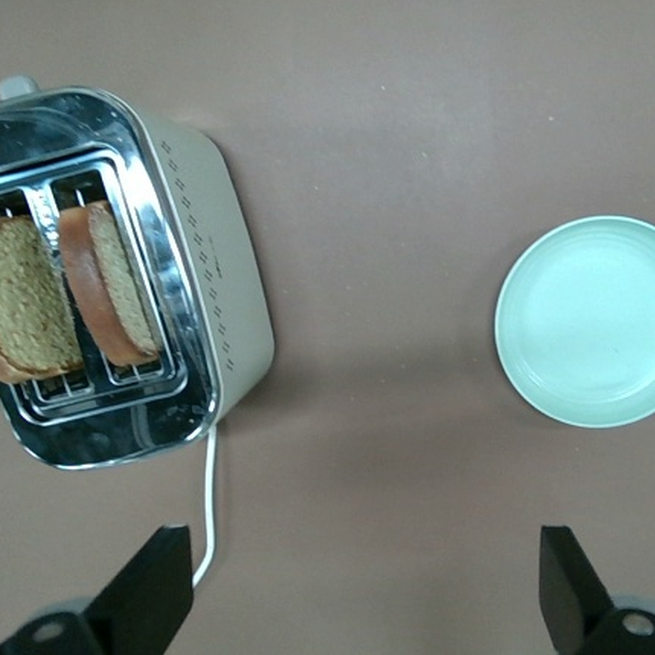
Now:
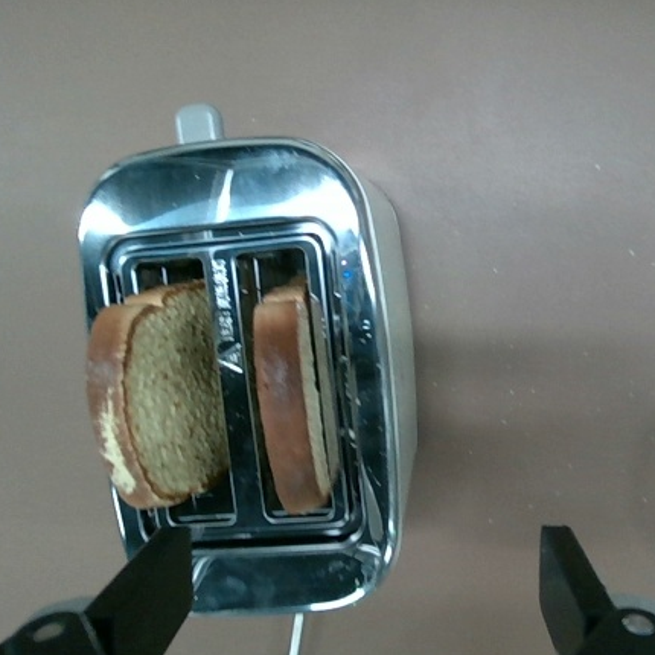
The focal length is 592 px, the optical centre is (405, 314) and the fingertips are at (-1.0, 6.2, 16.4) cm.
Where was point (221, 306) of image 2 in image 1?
[46, 224]
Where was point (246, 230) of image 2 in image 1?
[54, 162]
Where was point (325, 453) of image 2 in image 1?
[145, 323]
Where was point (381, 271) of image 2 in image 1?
[165, 178]
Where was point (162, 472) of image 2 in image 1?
[16, 351]
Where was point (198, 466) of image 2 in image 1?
[55, 353]
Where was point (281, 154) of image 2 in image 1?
[67, 99]
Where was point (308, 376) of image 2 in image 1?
[108, 259]
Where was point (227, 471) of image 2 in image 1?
[80, 354]
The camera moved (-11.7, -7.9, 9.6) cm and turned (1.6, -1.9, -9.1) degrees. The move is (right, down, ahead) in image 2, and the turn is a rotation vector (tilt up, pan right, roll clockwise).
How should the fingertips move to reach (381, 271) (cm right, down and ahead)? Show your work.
Same point in image 1: (165, 178)
Lens distortion: small
Without the rotation = (165, 178) rotated by (-1.6, 1.9, 9.1) degrees = (212, 163)
Parallax in x = 212 − 381 = -169 px
Pixels from centre = 212 − 405 = -193 px
Depth = (focal length × move right − pixels from centre × move ahead) / parallax = (592 × (-11.7) − (-193) × 9.6) / (-169) = (-6926.4 − (-1852.8)) / (-169) = -5073.6 / (-169) = 30.0 cm
Right of the camera = (x − centre x) × depth / focal length = (381 − 405) × 30.0 / 592 = -1.2 cm
Down from the camera = (y − centre y) × depth / focal length = (271 − 314) × 30.0 / 592 = -2.2 cm
From the fingertips = (right, down, depth) − fingertips = (-1.2, -2.2, 30.0) − (-1.0, 6.2, 16.4) = (-0.2, -8.4, 13.6) cm
Between the fingers? no
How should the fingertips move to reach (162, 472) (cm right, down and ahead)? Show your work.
Same point in image 1: (16, 351)
Lens distortion: small
Without the rotation = (16, 351) rotated by (-1.6, 1.9, 9.1) degrees = (41, 307)
Parallax in y = 307 − 472 = -165 px
Pixels from centre = 307 − 314 = -7 px
Depth = (focal length × move down − pixels from centre × move ahead) / parallax = (592 × (-7.9) − (-7) × 9.6) / (-165) = (-4676.8 − (-67.2)) / (-165) = -4609.6 / (-165) = 27.9 cm
Right of the camera ≈ -11.6 cm
Down from the camera ≈ 7.5 cm
From the fingertips = (right, down, depth) − fingertips = (-11.6, 7.5, 27.9) − (-1.0, 6.2, 16.4) = (-10.6, 1.3, 11.5) cm
Between the fingers? no
